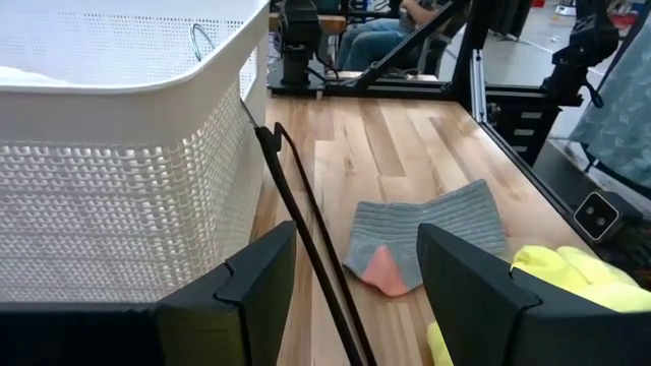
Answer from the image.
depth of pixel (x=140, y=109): 0.118 metres
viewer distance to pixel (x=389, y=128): 0.613 metres
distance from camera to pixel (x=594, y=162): 2.421 metres
